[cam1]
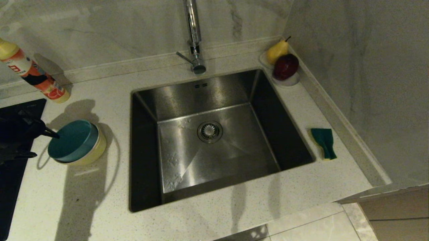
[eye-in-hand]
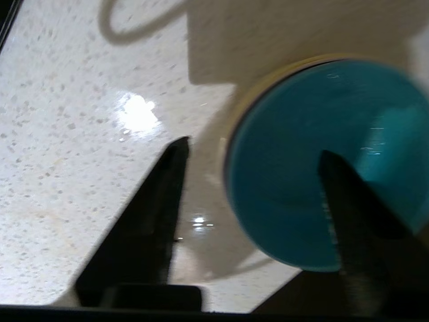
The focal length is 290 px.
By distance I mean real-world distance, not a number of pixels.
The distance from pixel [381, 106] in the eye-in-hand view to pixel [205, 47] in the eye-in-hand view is 10.5 centimetres.
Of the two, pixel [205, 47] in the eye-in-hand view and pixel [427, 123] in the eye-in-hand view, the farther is pixel [205, 47] in the eye-in-hand view.
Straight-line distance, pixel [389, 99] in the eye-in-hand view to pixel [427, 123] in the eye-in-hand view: 2.3 centimetres.
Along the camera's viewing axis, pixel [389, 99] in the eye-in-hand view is 14.0 centimetres out.
